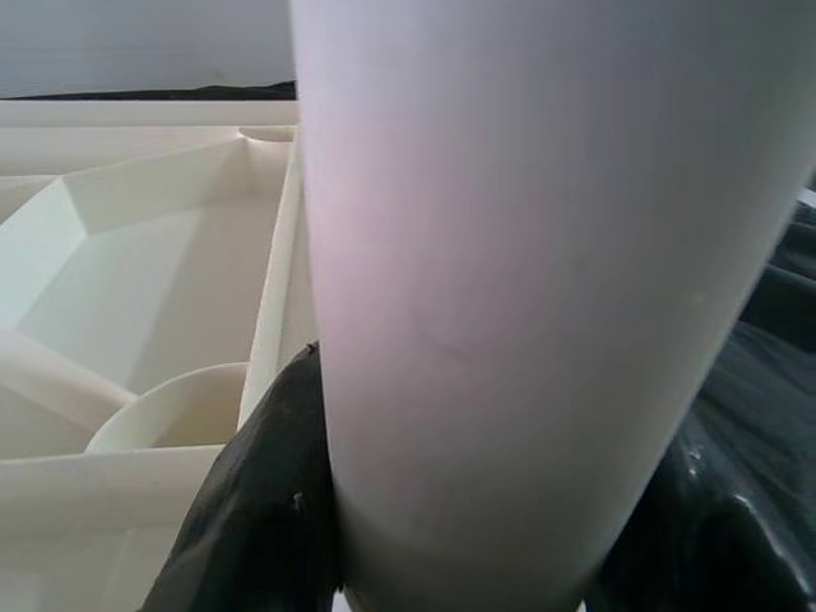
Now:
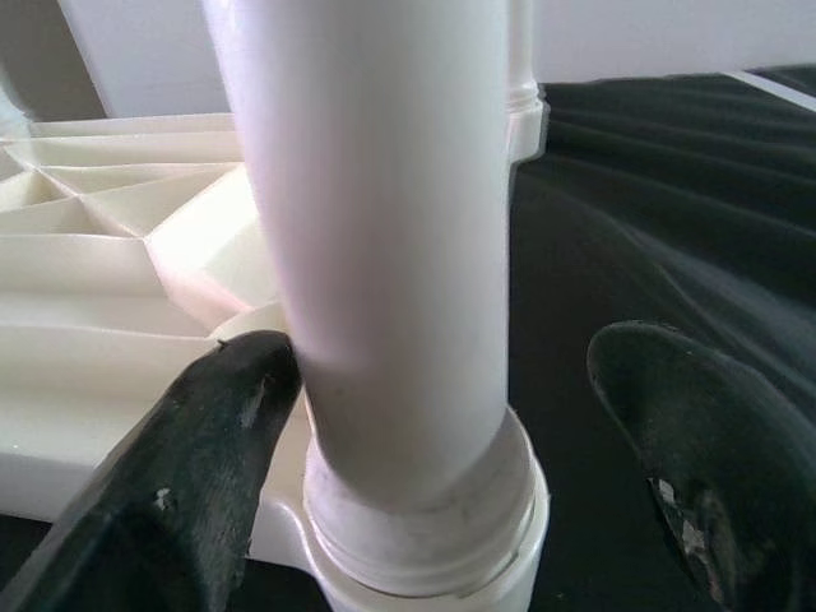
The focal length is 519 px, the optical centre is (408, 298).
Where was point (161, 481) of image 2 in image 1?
on the gripper
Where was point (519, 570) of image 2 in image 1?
out of view
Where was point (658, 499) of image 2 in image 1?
on the gripper
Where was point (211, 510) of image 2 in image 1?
on the gripper
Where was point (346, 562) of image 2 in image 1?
out of view
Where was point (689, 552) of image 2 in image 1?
on the gripper
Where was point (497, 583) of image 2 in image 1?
out of view
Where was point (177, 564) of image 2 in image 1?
on the gripper
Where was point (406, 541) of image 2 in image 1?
out of view
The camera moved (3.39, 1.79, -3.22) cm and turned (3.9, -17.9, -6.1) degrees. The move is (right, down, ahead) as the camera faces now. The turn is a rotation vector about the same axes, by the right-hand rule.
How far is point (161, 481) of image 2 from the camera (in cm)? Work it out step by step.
Same point in image 1: it moves with the camera, so can't triangulate
Estimated depth ≈ 6.0 cm
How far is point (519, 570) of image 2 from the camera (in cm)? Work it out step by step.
Same point in image 1: out of view, so can't triangulate
Estimated depth ≈ 8.9 cm
